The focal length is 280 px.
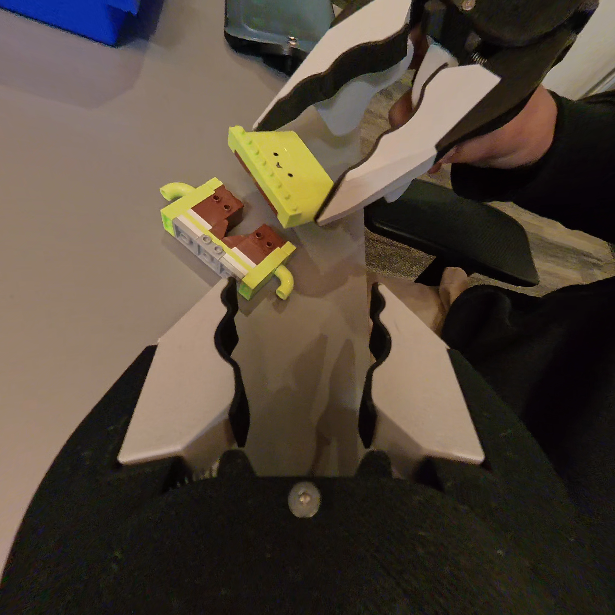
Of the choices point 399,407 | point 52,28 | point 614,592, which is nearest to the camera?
point 399,407

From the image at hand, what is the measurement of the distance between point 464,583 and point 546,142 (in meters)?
0.257

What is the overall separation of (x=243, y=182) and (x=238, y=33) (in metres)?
0.145

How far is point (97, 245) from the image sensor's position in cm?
14.8

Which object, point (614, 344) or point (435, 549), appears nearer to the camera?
point (435, 549)

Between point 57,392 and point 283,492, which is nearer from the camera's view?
point 283,492

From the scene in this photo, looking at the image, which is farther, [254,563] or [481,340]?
[481,340]

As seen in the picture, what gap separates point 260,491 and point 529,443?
6.1cm

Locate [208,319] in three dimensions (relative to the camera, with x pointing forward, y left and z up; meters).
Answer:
(0.103, 0.037, -0.005)

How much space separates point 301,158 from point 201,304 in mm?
105

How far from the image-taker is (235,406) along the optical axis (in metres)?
0.071

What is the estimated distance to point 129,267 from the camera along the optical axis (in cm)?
14.9

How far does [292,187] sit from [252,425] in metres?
0.125

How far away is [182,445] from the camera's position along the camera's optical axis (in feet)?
0.203

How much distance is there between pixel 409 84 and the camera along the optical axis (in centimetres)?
181.8

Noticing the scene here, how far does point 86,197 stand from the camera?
15.5cm

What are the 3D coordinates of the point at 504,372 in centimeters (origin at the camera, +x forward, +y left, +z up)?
(17.3, -12.5, -4.2)

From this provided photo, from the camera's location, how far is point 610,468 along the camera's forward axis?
129 millimetres

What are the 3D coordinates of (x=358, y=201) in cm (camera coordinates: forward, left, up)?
(14.2, -2.6, 5.4)

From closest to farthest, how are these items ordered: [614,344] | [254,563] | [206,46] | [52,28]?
1. [254,563]
2. [614,344]
3. [52,28]
4. [206,46]

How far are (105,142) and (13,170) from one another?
49 mm

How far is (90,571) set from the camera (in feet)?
0.136

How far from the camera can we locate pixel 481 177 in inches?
9.37
